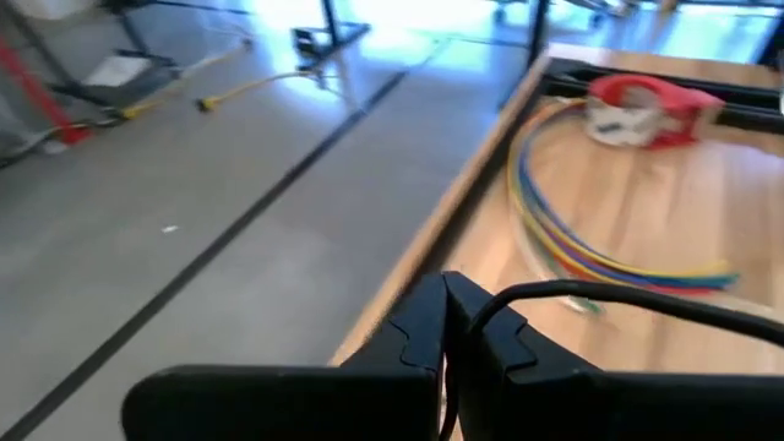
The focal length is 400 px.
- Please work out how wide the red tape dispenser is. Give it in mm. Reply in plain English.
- For the red tape dispenser, the width is 86 millimetres.
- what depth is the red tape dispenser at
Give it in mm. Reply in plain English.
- From the viewpoint of this photo, the red tape dispenser is 467 millimetres away.
